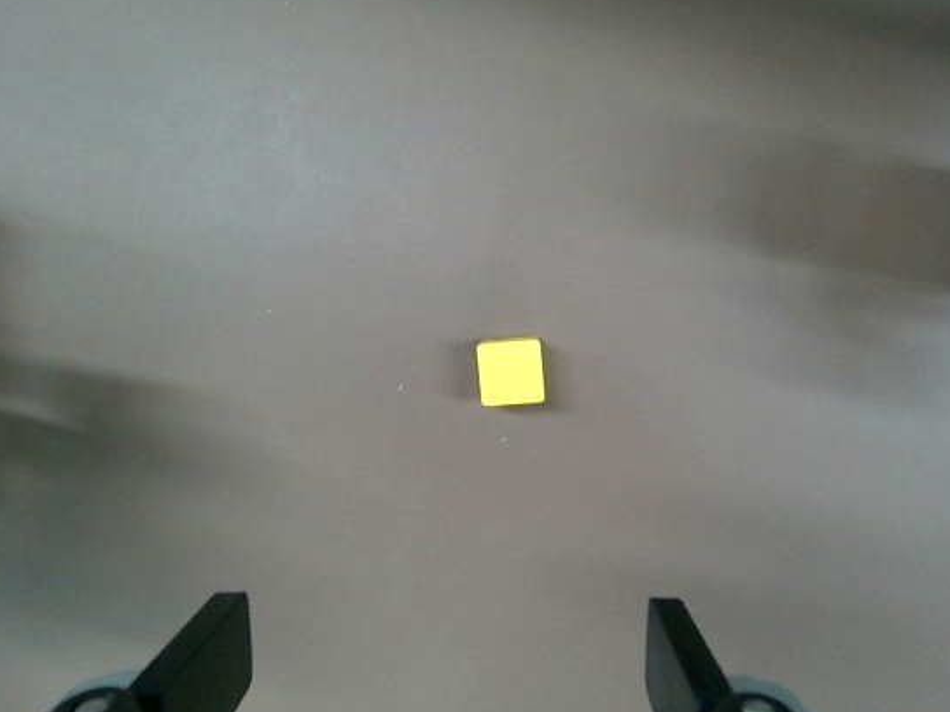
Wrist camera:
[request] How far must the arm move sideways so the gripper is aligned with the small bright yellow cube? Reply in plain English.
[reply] 2.5 centimetres to the right, roughly.
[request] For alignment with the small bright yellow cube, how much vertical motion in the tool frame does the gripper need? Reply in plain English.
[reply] 0.9 centimetres up in the tool frame.
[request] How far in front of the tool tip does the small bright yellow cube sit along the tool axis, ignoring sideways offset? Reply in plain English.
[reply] Something like 36.8 centimetres.
